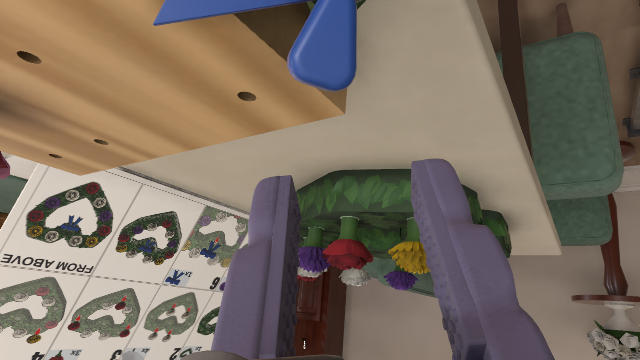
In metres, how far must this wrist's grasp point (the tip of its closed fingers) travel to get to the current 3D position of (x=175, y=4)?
0.073

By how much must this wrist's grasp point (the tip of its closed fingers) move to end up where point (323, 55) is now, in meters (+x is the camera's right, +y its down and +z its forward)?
(0.008, -0.043, 0.001)

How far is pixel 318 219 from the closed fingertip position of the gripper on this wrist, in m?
0.302

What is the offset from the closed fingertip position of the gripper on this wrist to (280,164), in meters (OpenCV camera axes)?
(-0.035, -0.020, 0.283)

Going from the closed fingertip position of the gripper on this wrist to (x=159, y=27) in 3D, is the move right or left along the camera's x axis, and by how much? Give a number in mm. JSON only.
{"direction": "left", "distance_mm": 57}

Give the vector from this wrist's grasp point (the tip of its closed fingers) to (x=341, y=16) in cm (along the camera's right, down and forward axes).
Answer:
(1.3, -5.4, -0.1)

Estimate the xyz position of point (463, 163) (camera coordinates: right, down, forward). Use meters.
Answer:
(0.133, -0.015, 0.356)

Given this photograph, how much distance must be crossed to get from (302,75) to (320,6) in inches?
0.83

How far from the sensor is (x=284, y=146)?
356mm

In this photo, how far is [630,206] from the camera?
7.149ft

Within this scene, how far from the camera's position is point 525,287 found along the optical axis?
233.7 cm

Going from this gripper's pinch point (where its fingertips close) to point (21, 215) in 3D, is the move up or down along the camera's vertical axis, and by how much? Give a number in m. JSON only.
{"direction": "down", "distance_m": 0.033}

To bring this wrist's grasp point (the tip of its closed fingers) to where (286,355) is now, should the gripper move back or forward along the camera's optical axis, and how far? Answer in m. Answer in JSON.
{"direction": "back", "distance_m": 0.041}

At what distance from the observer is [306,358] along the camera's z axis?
0.036 metres

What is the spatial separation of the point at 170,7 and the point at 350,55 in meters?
0.060

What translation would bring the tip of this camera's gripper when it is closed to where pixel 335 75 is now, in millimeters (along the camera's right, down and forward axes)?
(11, -37, 3)

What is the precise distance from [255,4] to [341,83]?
39 millimetres

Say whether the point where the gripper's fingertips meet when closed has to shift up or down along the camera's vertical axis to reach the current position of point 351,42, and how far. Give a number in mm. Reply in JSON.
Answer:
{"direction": "up", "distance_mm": 47}

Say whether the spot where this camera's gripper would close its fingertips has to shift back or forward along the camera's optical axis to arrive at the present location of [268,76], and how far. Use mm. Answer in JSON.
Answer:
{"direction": "forward", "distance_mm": 60}

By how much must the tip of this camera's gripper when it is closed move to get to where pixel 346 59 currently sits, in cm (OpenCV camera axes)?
(1.5, -4.2, 0.2)
